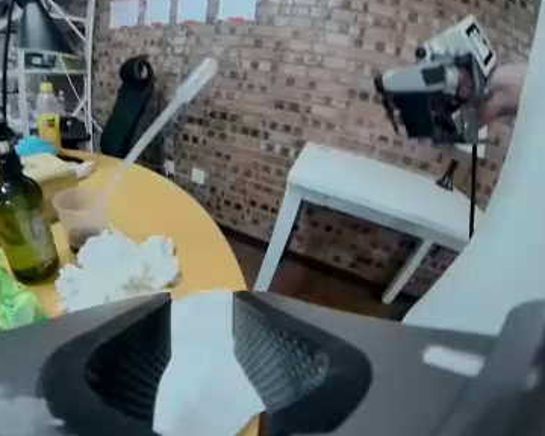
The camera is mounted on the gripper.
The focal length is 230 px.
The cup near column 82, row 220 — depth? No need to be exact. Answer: 8 inches.
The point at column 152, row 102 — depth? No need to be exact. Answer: 50 inches.
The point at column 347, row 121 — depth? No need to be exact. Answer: 44 inches.
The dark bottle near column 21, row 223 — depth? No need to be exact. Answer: 5 inches.
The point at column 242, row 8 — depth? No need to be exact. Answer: 36 inches.
